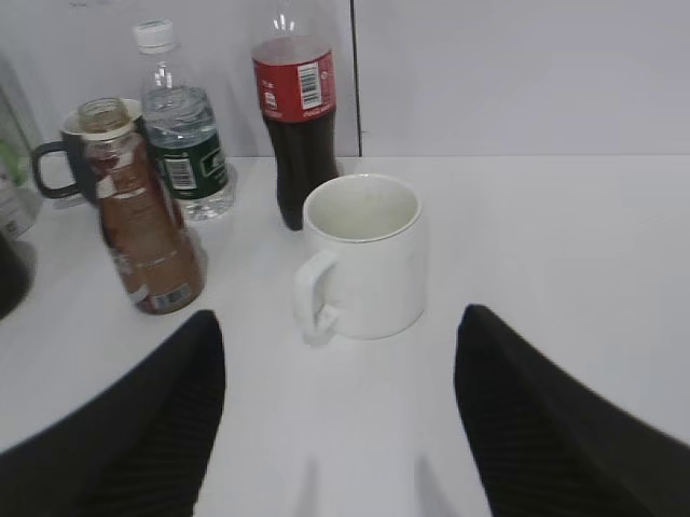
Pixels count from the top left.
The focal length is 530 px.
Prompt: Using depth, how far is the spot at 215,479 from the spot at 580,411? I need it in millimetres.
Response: Measured point to point, the spot at 215,479 and the spot at 580,411 are 238 mm apart.

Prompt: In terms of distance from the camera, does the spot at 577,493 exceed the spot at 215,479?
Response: no

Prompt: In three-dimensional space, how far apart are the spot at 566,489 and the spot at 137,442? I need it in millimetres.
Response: The spot at 566,489 and the spot at 137,442 sit about 59 mm from each other.

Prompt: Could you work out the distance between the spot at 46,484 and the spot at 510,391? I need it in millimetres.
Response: As the crow flies, the spot at 46,484 to the spot at 510,391 is 69 mm.

